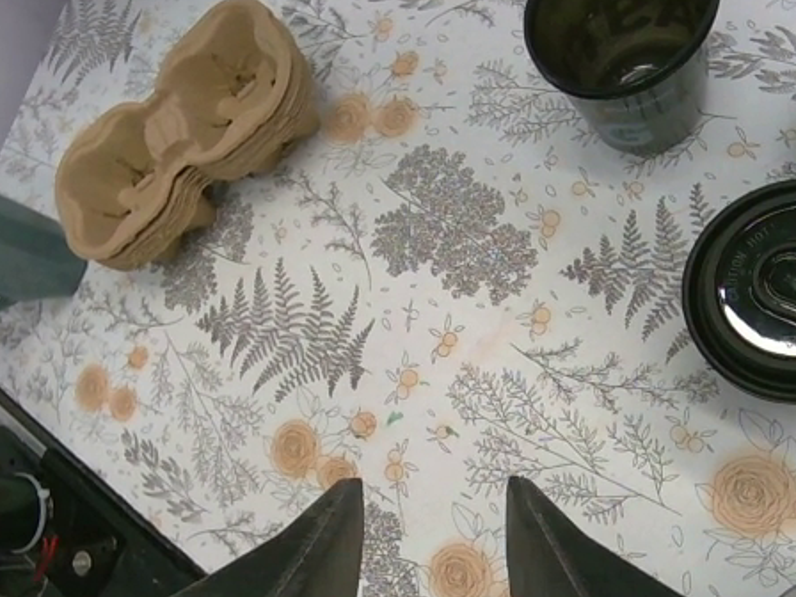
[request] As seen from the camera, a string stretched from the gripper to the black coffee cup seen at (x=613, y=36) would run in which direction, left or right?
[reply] Right
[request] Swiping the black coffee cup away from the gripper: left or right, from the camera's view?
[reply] Right
